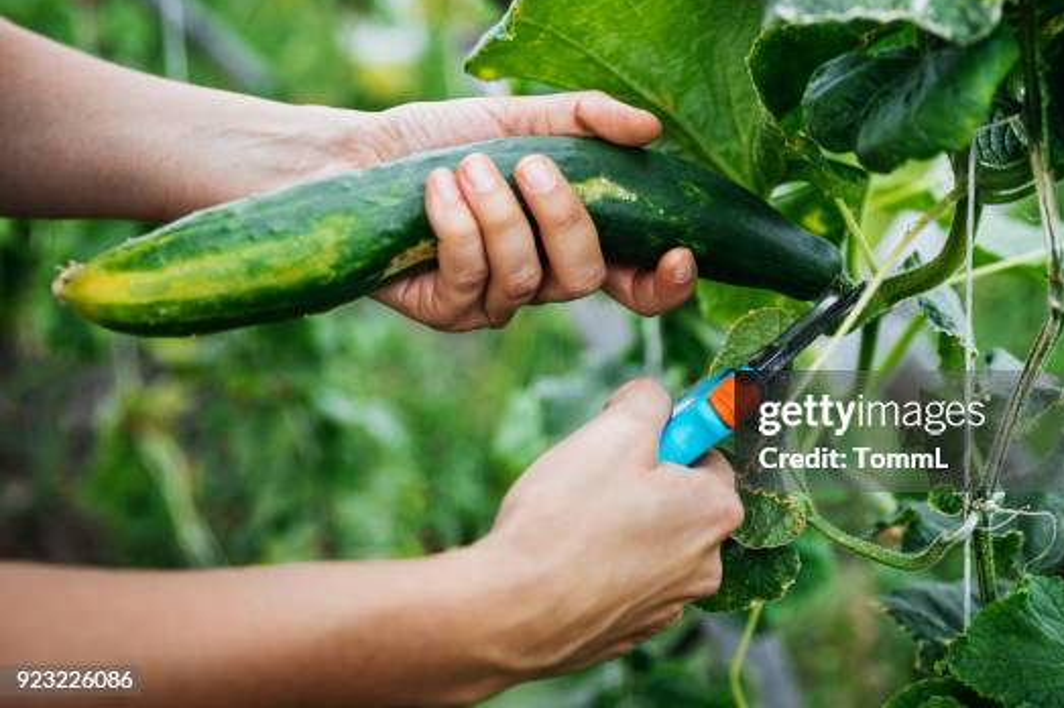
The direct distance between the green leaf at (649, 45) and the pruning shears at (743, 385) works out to 0.166 m.
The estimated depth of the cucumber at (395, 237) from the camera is 0.809 m.
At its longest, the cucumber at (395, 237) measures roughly 0.327 m.
